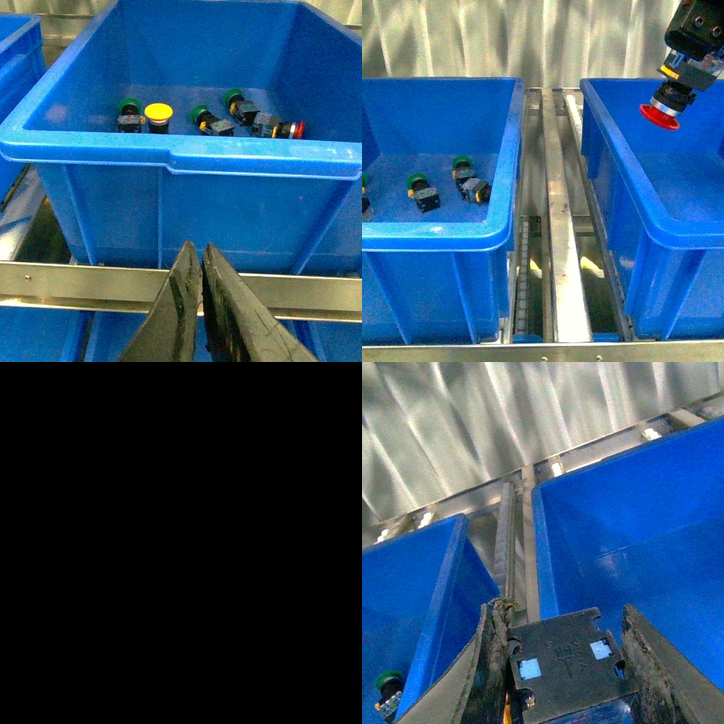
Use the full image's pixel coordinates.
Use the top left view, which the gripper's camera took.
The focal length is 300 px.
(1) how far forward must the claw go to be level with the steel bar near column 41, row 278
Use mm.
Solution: Approx. 129 mm
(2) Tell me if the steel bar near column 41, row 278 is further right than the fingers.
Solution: No
